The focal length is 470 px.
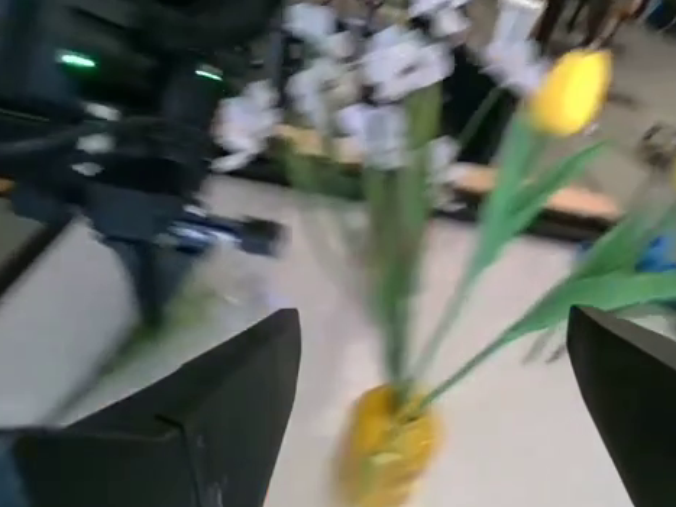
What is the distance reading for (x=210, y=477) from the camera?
2.66 inches

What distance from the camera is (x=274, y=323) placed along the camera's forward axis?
0.096 metres

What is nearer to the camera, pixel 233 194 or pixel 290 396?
pixel 290 396

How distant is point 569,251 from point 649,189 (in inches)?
112.84

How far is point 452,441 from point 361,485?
0.110 m

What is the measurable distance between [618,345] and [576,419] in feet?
1.346

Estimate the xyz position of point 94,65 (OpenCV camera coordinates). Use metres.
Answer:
(-0.126, -0.098, 0.256)

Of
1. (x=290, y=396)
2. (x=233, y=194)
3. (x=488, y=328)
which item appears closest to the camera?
(x=290, y=396)

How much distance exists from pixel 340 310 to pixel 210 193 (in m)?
0.242

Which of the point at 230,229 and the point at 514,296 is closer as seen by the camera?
the point at 230,229

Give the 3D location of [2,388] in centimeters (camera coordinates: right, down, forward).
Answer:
(-24.4, 9.9, 36.7)

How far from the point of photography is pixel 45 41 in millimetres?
248

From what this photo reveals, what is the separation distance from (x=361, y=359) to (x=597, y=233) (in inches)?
18.03

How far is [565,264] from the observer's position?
0.626m

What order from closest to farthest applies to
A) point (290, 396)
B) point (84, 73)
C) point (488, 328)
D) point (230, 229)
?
point (290, 396) < point (84, 73) < point (230, 229) < point (488, 328)

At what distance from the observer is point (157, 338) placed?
42.3cm

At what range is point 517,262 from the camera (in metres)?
0.608

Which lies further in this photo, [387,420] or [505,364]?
[505,364]

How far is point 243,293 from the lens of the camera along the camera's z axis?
48.3 cm

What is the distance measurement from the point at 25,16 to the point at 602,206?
797 millimetres

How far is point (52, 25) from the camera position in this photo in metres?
0.246

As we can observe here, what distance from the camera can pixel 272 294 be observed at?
1.600 ft

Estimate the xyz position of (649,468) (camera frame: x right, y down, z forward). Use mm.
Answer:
(52, 36, 74)
